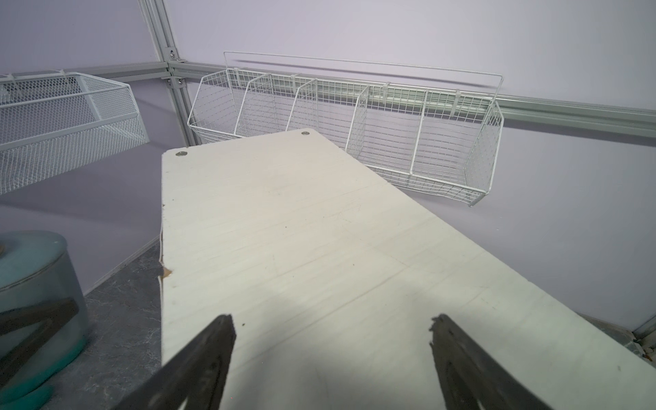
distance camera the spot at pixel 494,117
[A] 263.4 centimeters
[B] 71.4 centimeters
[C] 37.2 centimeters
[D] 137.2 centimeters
C
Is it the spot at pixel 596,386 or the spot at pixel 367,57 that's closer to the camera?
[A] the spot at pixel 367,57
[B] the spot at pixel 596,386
B
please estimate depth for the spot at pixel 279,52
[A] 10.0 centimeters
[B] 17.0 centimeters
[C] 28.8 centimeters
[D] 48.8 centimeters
D
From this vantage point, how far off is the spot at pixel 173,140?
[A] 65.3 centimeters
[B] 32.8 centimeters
A
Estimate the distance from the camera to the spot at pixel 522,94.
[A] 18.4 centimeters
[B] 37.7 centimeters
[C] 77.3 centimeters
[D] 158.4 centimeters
B
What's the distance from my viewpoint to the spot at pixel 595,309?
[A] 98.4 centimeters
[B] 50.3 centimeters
B
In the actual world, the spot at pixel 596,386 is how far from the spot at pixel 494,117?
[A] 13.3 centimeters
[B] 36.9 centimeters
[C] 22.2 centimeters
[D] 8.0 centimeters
B
